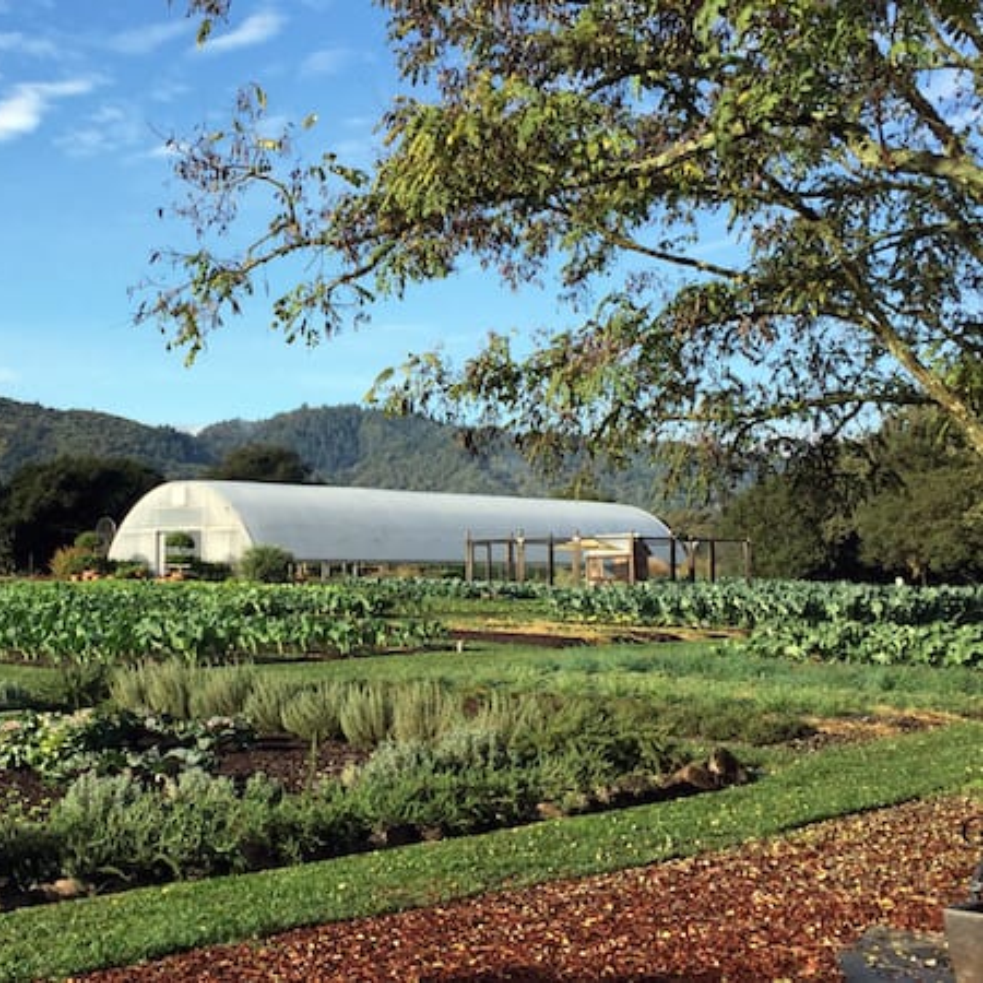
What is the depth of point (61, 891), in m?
6.234
